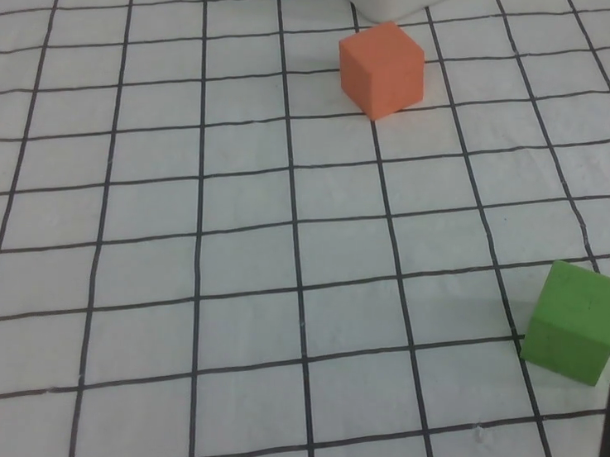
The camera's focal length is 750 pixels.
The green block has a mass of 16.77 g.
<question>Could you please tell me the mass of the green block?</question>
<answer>16.77 g</answer>
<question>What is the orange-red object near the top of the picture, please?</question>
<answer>A cube-shaped block</answer>
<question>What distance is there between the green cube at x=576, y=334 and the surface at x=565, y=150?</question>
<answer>0.144 meters.</answer>
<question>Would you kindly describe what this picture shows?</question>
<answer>Two coloured blocks, one orange-red and one green, sit on a white surface with a dark grid pattern, with part of a white object at the top edge.</answer>
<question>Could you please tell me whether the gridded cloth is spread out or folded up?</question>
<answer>Spread out</answer>
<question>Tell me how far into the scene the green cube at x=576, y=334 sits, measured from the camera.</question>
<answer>0.294 meters.</answer>
